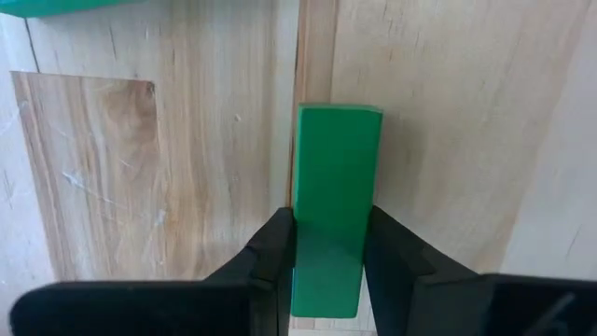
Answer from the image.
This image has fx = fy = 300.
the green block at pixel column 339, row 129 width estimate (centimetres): 2.3
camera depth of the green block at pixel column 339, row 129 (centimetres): 8.5
